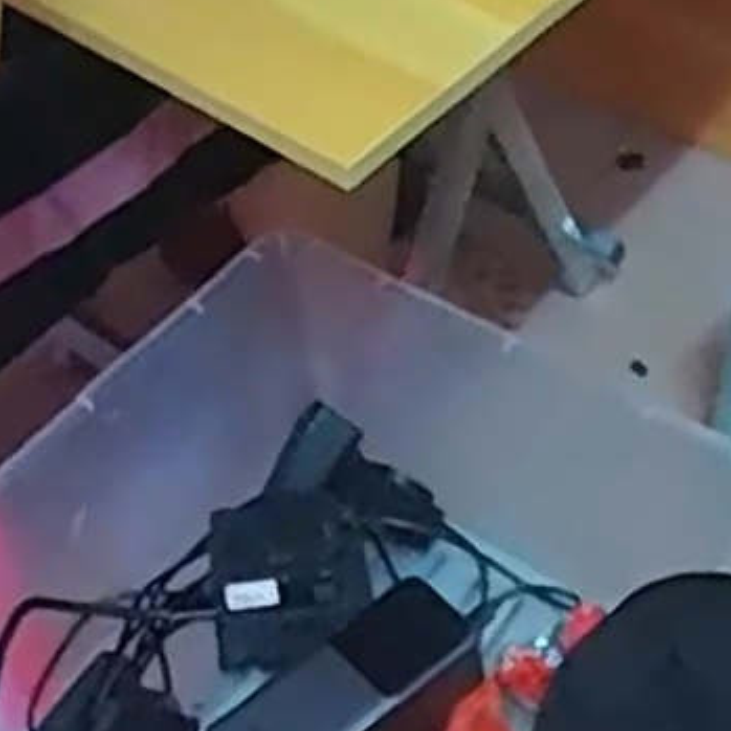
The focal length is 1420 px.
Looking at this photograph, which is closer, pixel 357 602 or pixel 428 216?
pixel 357 602

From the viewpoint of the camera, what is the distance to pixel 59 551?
70.4 centimetres

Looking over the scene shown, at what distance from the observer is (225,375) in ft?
2.450

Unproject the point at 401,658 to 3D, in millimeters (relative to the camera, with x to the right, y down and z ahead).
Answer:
(18, 142, 706)

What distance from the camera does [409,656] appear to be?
2.308 ft

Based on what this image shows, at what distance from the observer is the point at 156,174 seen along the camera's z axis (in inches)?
27.25

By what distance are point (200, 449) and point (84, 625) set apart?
0.340 ft

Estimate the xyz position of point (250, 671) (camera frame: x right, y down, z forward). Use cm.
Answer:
(-5.6, 14.9, 71.5)

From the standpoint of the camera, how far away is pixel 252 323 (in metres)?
0.742

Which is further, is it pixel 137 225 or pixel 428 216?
pixel 428 216

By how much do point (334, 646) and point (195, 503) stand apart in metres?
0.108

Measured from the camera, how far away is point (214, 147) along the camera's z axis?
707mm

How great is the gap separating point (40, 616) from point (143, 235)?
0.642 ft

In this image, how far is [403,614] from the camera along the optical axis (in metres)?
0.711

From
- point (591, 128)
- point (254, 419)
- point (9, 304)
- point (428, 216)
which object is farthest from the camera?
point (591, 128)

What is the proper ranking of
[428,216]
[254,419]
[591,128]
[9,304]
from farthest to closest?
[591,128], [428,216], [254,419], [9,304]

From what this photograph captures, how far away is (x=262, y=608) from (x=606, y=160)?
0.806 m

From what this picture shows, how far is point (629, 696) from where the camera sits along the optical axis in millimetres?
486

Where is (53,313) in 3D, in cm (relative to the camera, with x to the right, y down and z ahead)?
(-15.3, -2.6, 70.3)

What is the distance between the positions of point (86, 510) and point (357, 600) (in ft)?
0.460

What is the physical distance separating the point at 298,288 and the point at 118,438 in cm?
11.9

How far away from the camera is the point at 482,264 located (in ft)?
3.610
